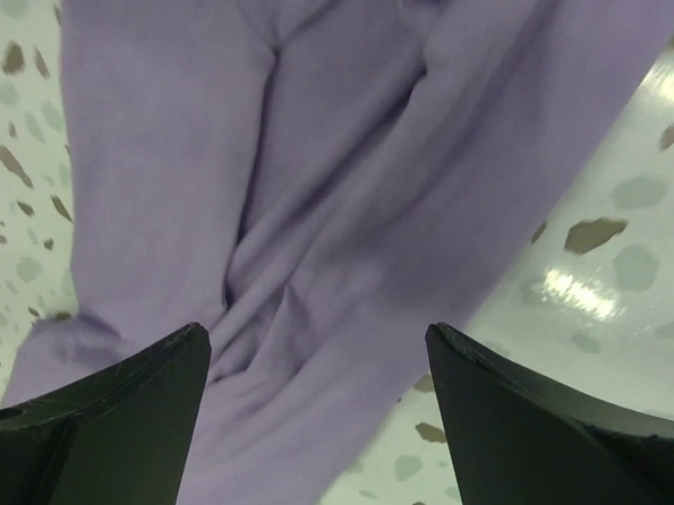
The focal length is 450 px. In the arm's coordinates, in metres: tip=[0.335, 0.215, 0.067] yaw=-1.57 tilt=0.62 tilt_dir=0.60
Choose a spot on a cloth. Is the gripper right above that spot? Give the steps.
Cloth: pixel (313, 178)
Where the gripper would land: (361, 279)
Offset right in the image ≈ -0.024 m
Offset up in the image ≈ 0.041 m
Image right, in the arm's axes = (cos(yaw), sin(yaw)) = (cos(-1.57), sin(-1.57)) = (0.001, -1.000)
Image up, in the arm's axes = (-sin(yaw), cos(yaw)) = (1.000, 0.001)
Move = offset right × image right + offset up × image up = -0.024 × (0.001, -1.000) + 0.041 × (1.000, 0.001) = (0.041, 0.024) m
Target = tip + move = (0.335, 0.215) + (0.041, 0.024) = (0.376, 0.239) m
Length of the move = √(0.041² + 0.024²) = 0.048 m
Lined up (within 0.02 m)? 0.048 ≥ 0.02, so no
